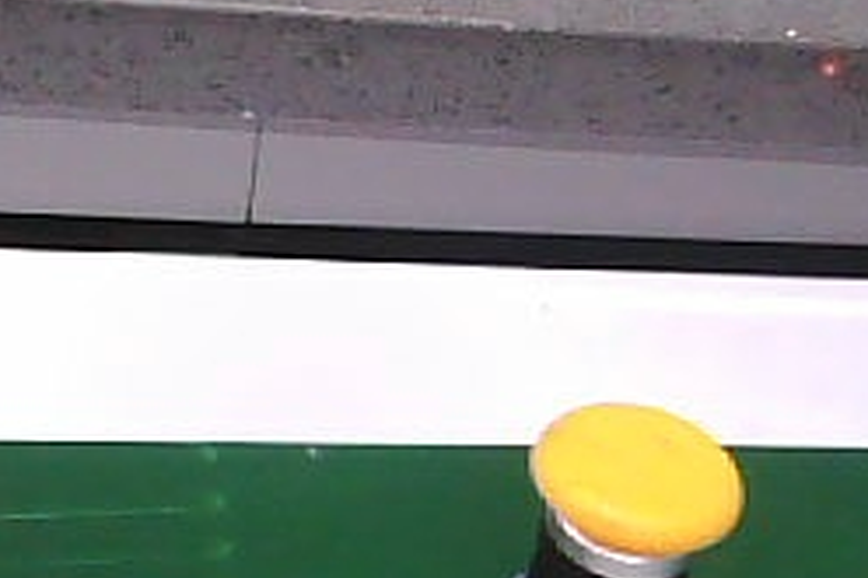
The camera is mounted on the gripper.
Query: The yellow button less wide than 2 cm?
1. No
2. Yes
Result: 1.
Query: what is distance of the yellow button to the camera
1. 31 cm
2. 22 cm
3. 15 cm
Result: 1.
